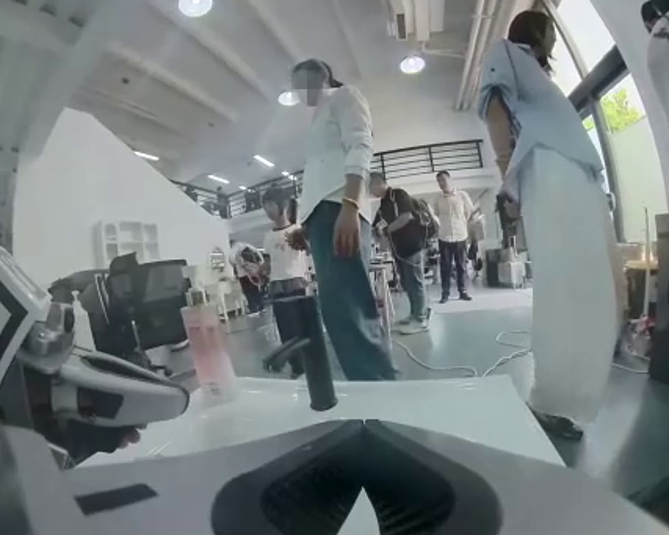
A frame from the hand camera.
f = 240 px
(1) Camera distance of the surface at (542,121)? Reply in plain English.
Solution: From the viewpoint of this photo, the surface at (542,121) is 20 inches away.
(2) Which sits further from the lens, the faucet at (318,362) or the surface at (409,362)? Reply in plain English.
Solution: Measured from the camera, the farther of the surface at (409,362) and the faucet at (318,362) is the surface at (409,362).
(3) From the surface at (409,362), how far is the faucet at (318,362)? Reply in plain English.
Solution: The real-world distance between the surface at (409,362) and the faucet at (318,362) is approximately 51 inches.
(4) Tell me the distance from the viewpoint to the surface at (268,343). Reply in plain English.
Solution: Measured from the camera, the surface at (268,343) is 100 inches away.
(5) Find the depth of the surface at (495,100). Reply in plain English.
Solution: Measured from the camera, the surface at (495,100) is 24 inches away.
